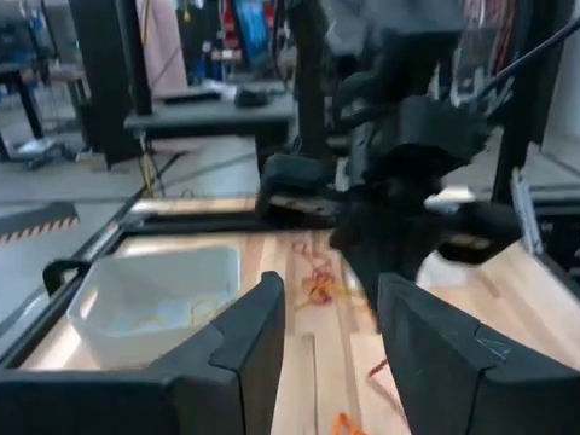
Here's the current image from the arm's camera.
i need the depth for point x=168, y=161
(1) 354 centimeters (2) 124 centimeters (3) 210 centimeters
1
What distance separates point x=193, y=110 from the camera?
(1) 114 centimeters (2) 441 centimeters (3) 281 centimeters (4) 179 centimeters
1
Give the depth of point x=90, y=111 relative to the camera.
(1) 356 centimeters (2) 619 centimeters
1
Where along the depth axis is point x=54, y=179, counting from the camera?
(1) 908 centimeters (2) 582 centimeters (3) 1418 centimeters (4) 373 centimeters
4
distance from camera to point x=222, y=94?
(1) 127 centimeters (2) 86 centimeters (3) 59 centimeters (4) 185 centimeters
1
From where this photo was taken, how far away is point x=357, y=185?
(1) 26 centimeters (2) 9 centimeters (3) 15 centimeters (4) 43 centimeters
1
